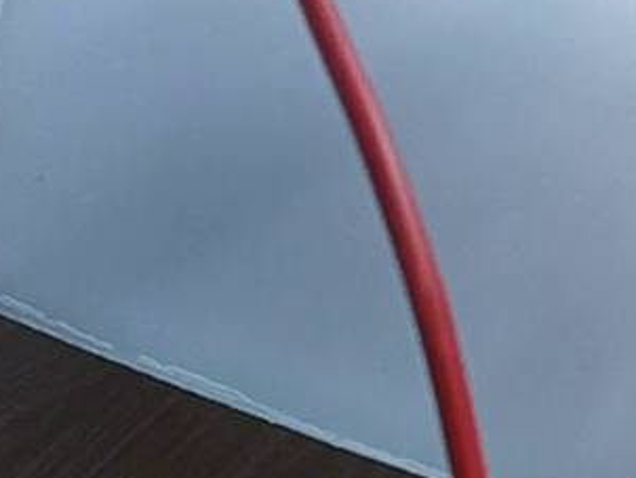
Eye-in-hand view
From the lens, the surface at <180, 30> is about 55.9cm away.
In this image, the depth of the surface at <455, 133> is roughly 49.8cm.
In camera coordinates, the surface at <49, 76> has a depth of 61.2cm.
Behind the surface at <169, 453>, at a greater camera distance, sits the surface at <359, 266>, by 8.2cm.
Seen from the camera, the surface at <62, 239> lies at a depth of 64.0cm.
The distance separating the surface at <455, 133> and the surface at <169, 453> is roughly 29.8cm.
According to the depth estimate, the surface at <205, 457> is 46.4cm from the camera.
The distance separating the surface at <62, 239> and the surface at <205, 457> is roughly 28.2cm.
